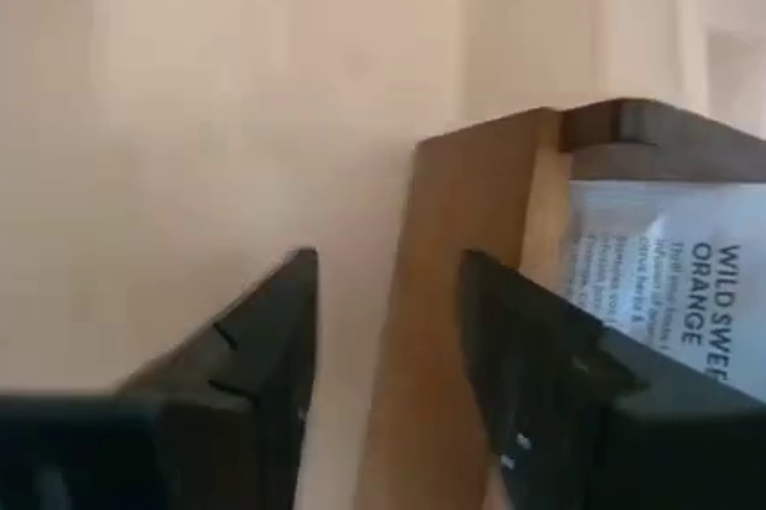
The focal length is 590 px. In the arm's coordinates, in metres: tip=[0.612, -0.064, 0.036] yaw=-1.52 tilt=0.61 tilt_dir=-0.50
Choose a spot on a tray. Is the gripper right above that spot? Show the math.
Tray: at (473, 222)
Going straight down, the gripper lands at: (319, 283)
Gap right in the picture ≈ 0.020 m
Gap up in the picture ≈ 0.012 m
Picture right, in the arm's axes = (cos(yaw), sin(yaw)) = (cos(-1.52), sin(-1.52)) = (0.051, -0.999)
Picture up, in the arm's axes = (-sin(yaw), cos(yaw)) = (0.999, 0.051)
Move = gap right × picture right + gap up × picture up = 0.020 × (0.051, -0.999) + 0.012 × (0.999, 0.051) = (0.013, -0.019) m
Target = tip + move = (0.612, -0.064) + (0.013, -0.019) = (0.625, -0.083) m
Length of the move = √(0.013² + (-0.019)²) = 0.023 m
Lined up (within 0.02 m)? 0.023 ≥ 0.02, so no
